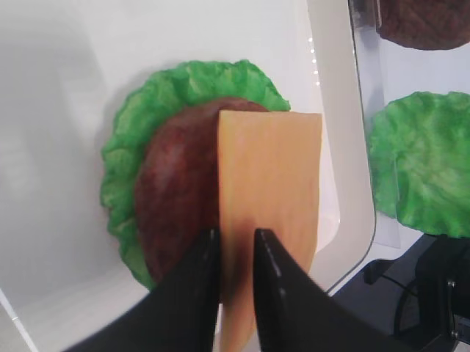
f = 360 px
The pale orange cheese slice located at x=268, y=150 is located 3.5 cm from the end effector's fingertips.
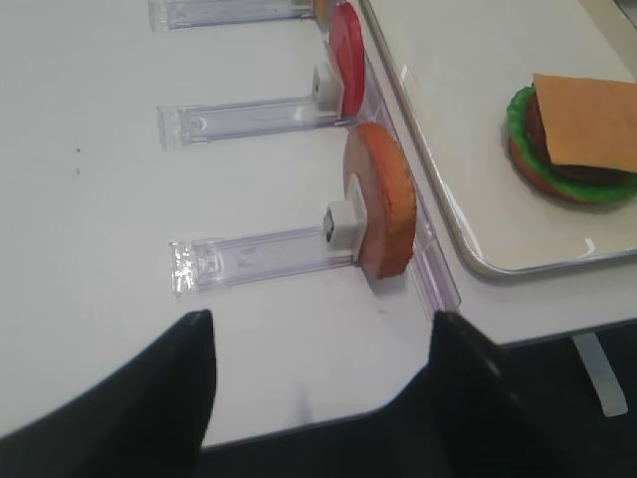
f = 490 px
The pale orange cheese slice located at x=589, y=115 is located 33.3 cm from the end effector's fingertips.
